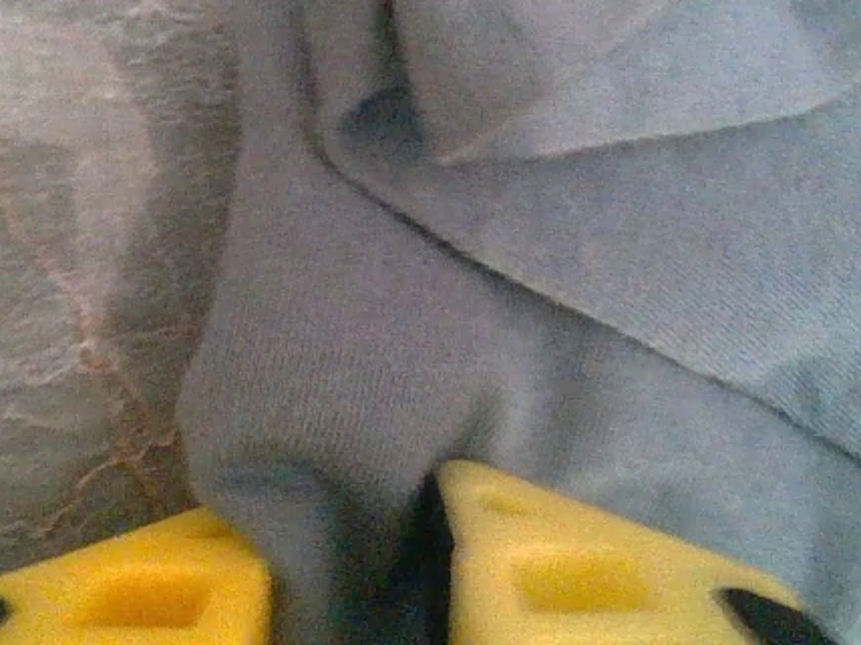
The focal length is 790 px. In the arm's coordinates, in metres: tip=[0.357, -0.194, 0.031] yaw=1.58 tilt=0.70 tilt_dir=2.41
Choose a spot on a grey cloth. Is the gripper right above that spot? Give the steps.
Grey cloth: at (616, 211)
Where the gripper would land: (360, 505)
Error right in the image ≈ 0.037 m
Error up in the image ≈ 0.035 m
Image right, in the arm's axes = (cos(yaw), sin(yaw)) = (cos(1.58), sin(1.58)) = (-0.009, 1.000)
Image up, in the arm's axes = (-sin(yaw), cos(yaw)) = (-1.000, -0.009)
Move = error right * image right + error up * image up = 0.037 * (-0.009, 1.000) + 0.035 * (-1.000, -0.009) = (-0.035, 0.037) m
New position = tip + move = (0.357, -0.194) + (-0.035, 0.037) = (0.322, -0.157) m
Distance to move = sqrt((-0.035)^2 + 0.037^2) = 0.051 m
Lined up (within 0.02 m)? 0.051 >= 0.02, so no
